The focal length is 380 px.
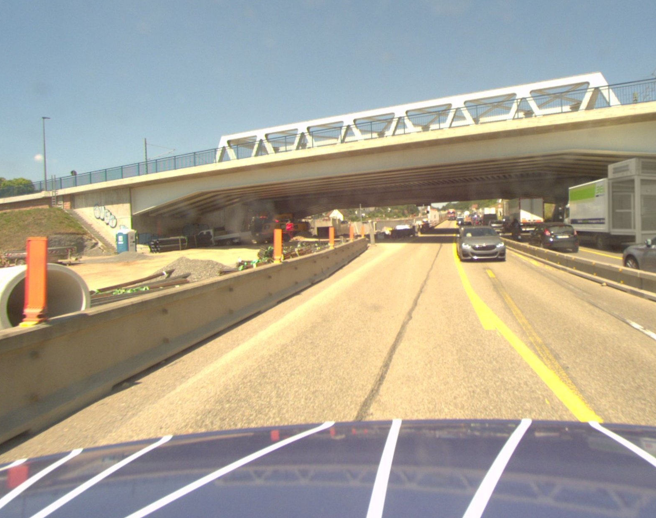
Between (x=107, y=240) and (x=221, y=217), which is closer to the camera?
(x=107, y=240)

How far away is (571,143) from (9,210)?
2336 inches

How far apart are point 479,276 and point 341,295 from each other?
15.6 ft

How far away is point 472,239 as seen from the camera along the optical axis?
15594 millimetres

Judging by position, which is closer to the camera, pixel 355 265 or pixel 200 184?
pixel 355 265

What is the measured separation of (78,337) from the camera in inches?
153

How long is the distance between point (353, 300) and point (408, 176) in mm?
24795

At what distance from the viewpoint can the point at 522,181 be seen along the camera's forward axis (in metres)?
48.6

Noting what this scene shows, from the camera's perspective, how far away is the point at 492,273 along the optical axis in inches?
462

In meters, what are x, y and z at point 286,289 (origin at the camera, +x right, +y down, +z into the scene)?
(-0.79, 0.64, 8.79)

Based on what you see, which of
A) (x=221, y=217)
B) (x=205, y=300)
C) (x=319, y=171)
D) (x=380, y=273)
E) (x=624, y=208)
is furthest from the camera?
(x=221, y=217)

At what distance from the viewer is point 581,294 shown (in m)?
7.69

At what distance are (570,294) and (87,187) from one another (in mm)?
47083

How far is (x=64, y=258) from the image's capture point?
2800 centimetres

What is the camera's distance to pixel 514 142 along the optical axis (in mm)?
22165

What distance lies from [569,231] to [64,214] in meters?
45.9

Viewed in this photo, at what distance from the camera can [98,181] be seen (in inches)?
1699

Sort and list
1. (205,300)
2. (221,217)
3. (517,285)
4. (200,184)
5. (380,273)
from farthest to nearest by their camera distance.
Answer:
(221,217)
(200,184)
(380,273)
(517,285)
(205,300)

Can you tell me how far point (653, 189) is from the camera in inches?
534

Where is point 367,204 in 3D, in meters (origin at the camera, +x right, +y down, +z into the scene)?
(7.75, -9.79, 67.82)

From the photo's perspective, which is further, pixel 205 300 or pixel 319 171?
pixel 319 171

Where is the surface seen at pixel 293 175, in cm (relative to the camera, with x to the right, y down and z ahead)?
(-244, -685, 3175)

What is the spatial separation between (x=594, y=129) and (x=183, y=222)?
43.2m
